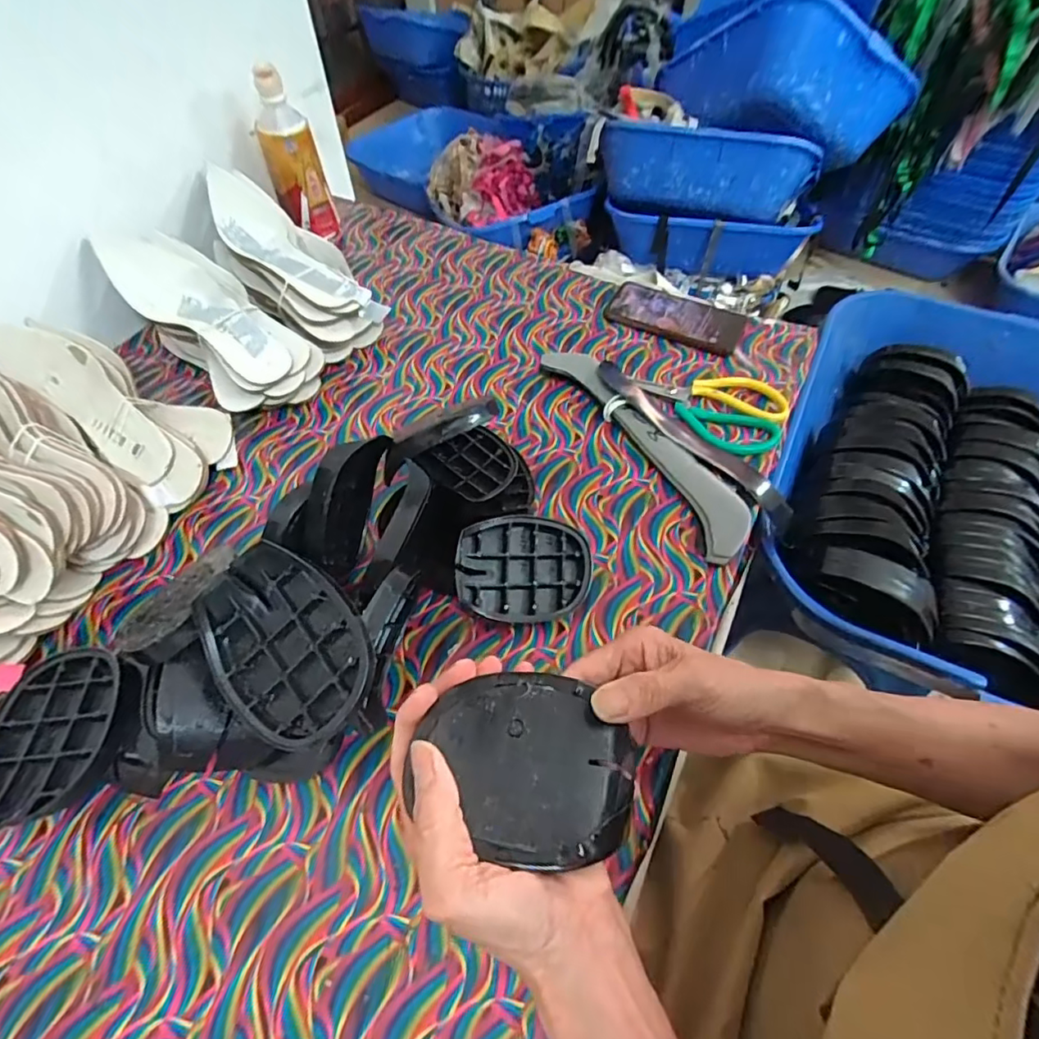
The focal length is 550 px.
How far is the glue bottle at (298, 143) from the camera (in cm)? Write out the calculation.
Edge pixels: (261, 63), (322, 238)
Real size ≈ 24.3 cm
Size in the image = √((322 - 261)² + (238 - 63)²) = 185 px
Distance = focal length · real size / size in the image = 550 · 24.3 / 185 = 72.2 cm
